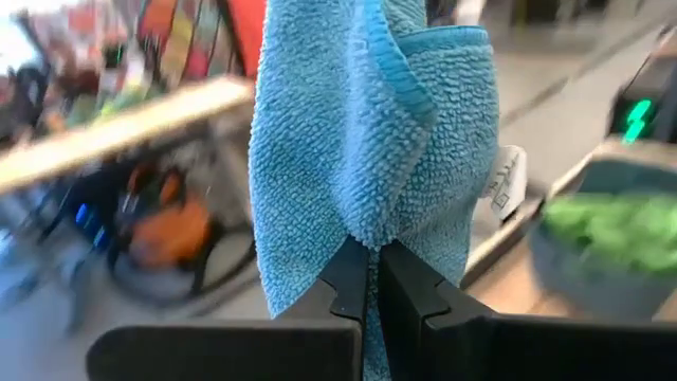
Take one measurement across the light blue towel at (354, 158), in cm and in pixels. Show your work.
Actual size: about 8.0 cm
Edge pixels: (250, 158), (493, 158)
Size in pixels = 493 - 250 = 243 px
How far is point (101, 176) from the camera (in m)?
1.99
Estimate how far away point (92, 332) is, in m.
1.87
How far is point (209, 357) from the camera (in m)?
0.04
